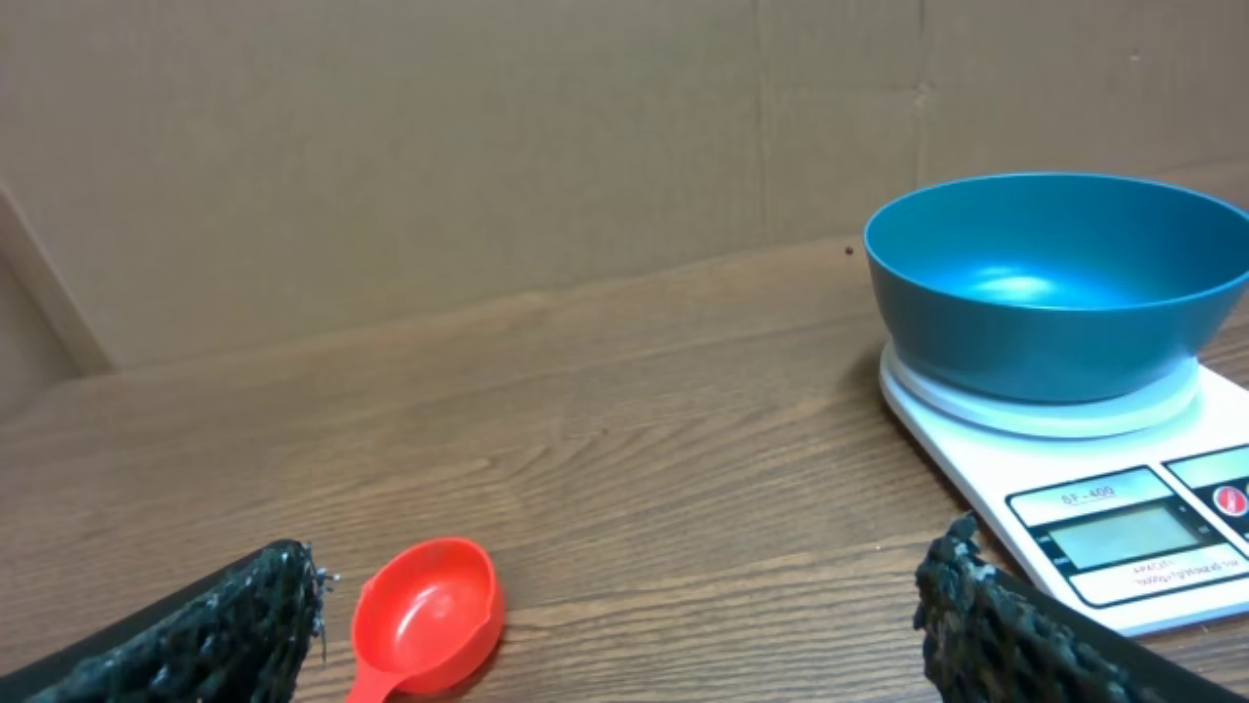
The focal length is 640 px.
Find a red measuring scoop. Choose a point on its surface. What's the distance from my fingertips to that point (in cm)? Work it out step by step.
Where the fingertips would meet: pixel (621, 576), depth ≈ 9.5 cm
Red measuring scoop: pixel (426, 623), depth ≈ 28.3 cm
Forward = object depth - fingertip depth = 28.3 - 9.5 = 18.8 cm
Right of the fingertips ≈ -8.9 cm
Down from the fingertips ≈ 8.8 cm
Total distance = √(forward² + right² + down²) = √(18.8² + (-8.9)² + 8.8²) = 22.6 cm
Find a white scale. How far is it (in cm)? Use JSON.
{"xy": [1103, 485], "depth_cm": 27.5}
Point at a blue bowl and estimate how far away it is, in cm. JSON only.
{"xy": [1060, 280], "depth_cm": 37.3}
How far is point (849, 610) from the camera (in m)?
0.269
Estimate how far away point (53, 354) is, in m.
0.585
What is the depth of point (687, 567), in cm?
30.3
